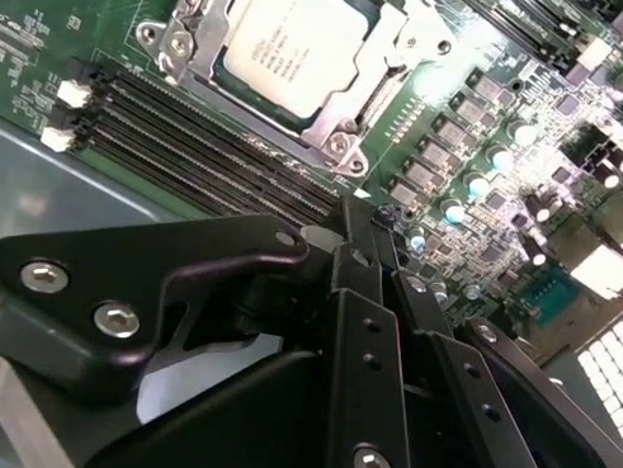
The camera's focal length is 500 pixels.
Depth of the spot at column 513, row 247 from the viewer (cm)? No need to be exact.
Somewhere near 22 centimeters.
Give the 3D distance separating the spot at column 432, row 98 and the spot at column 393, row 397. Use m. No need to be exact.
Just about 0.15 meters.
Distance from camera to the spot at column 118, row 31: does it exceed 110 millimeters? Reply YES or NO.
YES
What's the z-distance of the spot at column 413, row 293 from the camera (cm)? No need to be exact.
That's 12 centimeters.
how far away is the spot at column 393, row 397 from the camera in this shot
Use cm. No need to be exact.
8 centimeters from the camera.
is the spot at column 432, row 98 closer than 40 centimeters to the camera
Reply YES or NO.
YES
